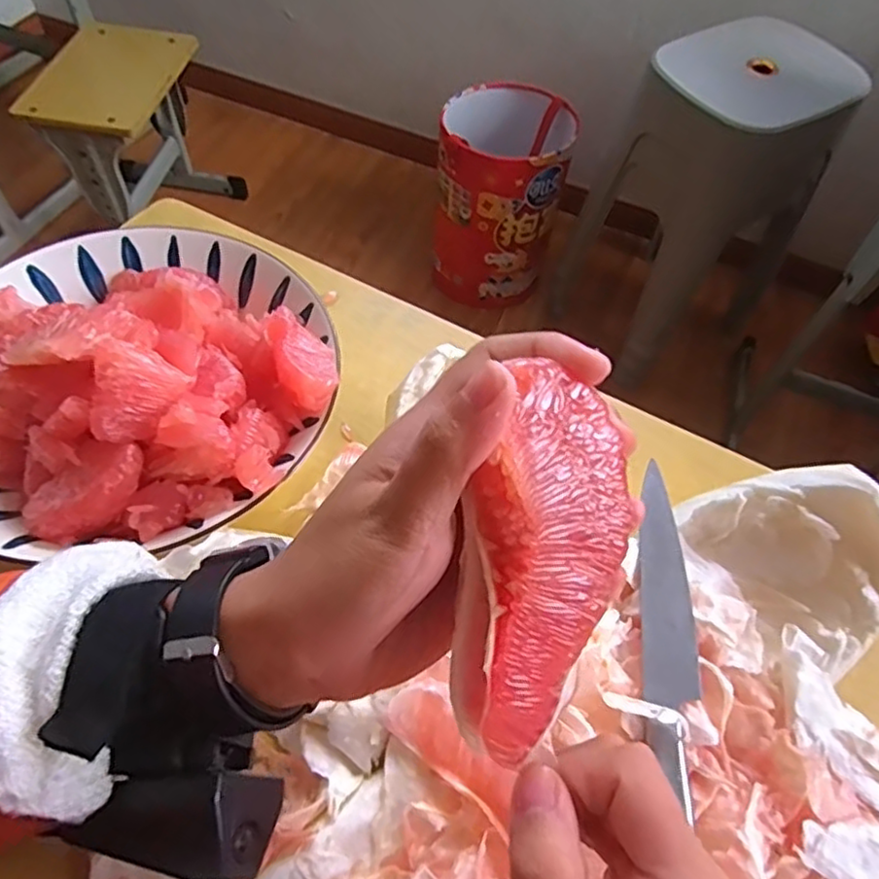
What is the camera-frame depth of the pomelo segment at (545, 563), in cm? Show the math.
Edges: (587, 384), (481, 747)
Real span parallel to the image plane ≈ 11.2 cm
Span in the image = √((587 − 481)² + (747 − 384)²) = 378 px
Focal length ≈ 640 px
Depth = focal length × real span ÷ span in the image = 640 × 11.2 ÷ 378 = 19.0 cm
